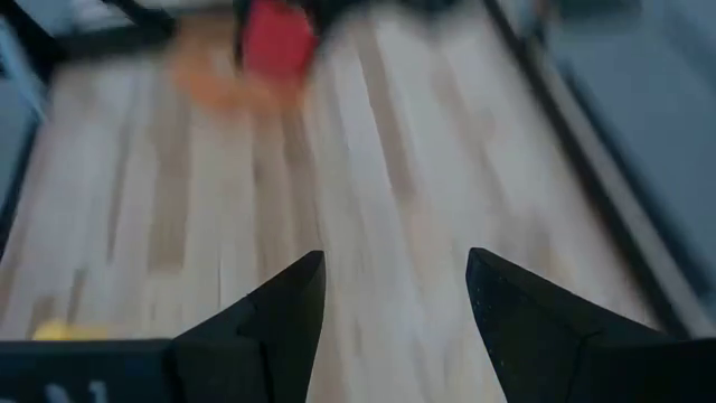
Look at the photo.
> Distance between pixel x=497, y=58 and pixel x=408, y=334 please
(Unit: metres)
0.418m
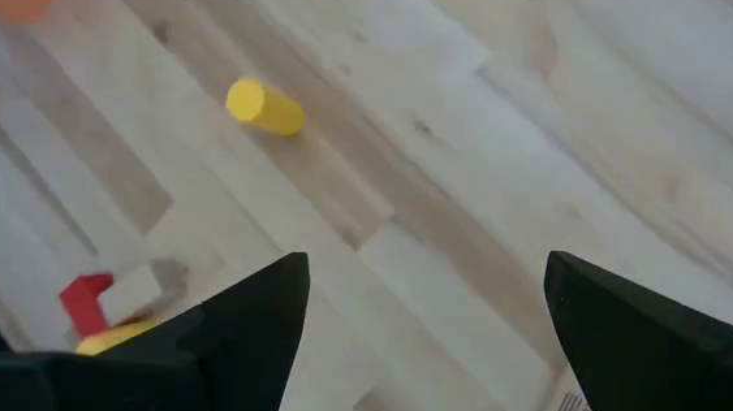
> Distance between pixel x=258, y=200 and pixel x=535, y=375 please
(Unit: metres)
0.245m
